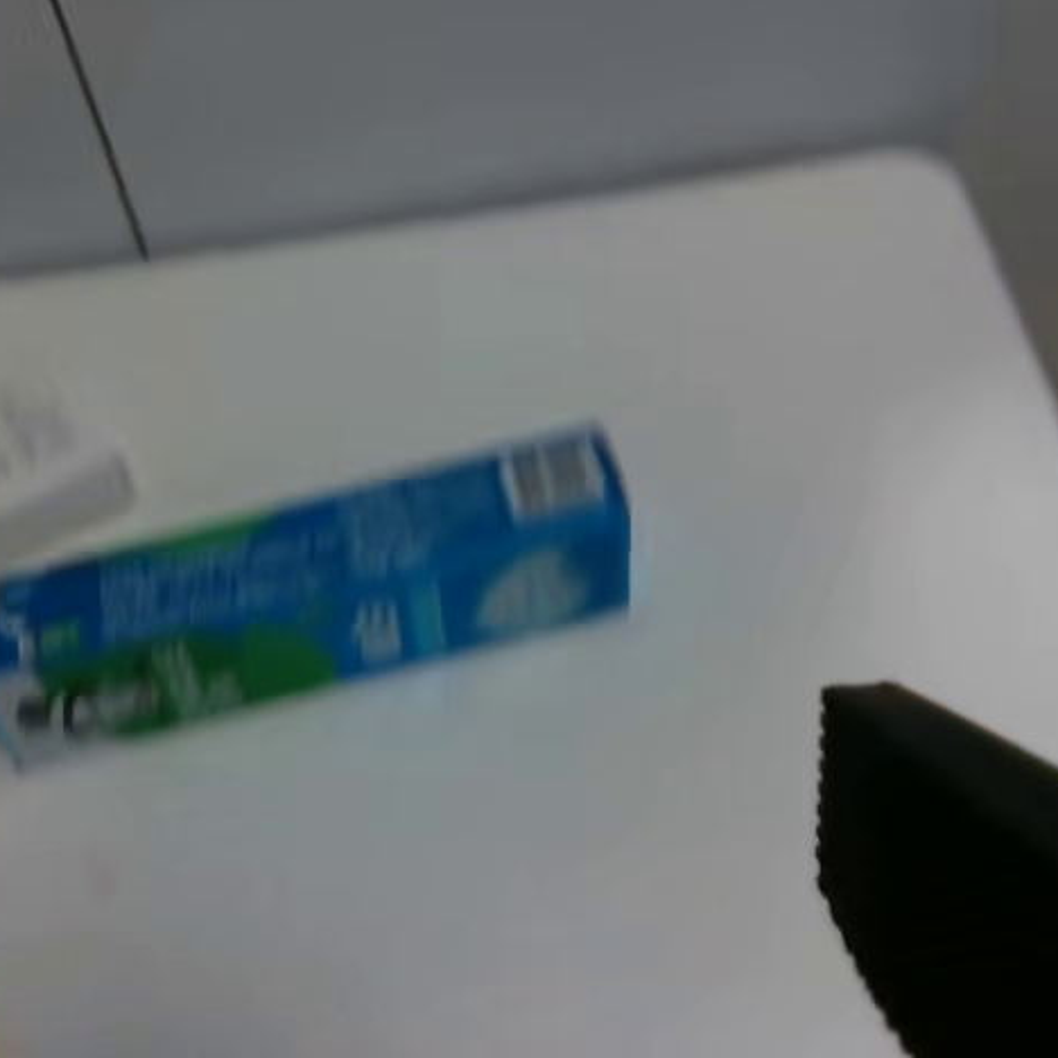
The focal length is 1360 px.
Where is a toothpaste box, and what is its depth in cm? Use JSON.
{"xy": [202, 622], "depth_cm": 45.0}
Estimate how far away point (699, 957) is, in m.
0.423
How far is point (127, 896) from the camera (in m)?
0.446
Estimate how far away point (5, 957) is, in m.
0.435
